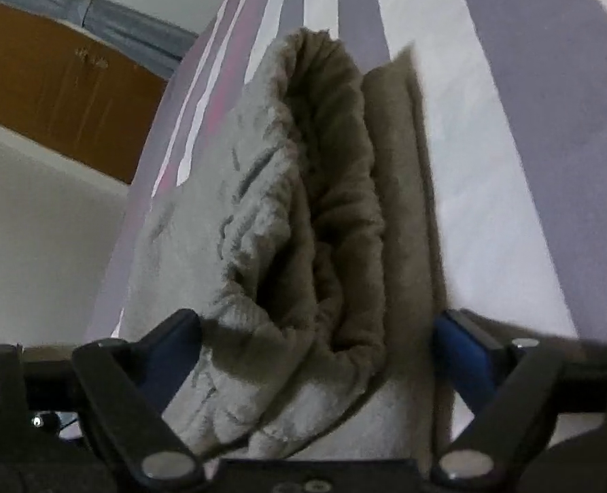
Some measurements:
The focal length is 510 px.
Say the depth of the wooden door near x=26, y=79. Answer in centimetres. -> 232.0 cm
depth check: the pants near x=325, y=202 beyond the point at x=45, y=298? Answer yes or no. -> no
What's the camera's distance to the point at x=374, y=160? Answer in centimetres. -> 18.2 cm
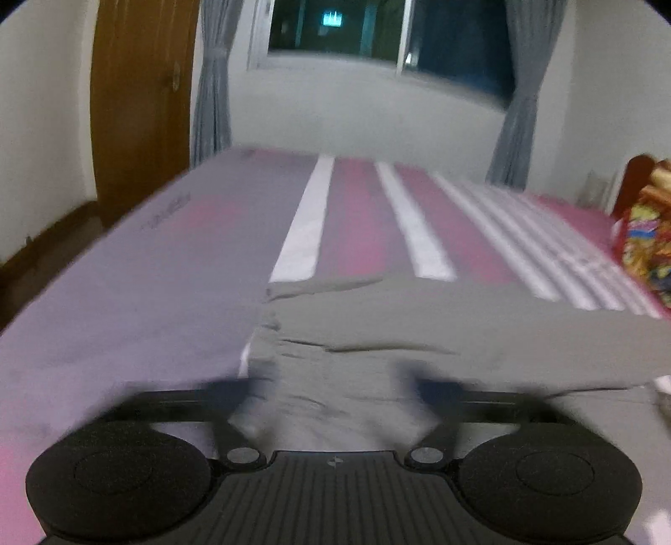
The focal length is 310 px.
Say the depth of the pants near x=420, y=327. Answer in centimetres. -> 32.9 cm
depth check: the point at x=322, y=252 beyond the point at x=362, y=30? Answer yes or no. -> no
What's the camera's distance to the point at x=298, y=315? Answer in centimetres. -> 31.8 cm
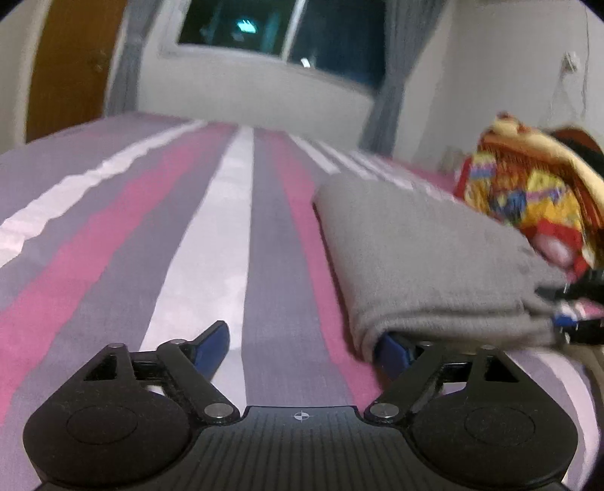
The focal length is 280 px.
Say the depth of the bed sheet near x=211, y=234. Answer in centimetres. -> 23.5 cm
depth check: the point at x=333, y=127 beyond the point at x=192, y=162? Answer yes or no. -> yes
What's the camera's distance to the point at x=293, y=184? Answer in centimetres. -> 42.7 cm
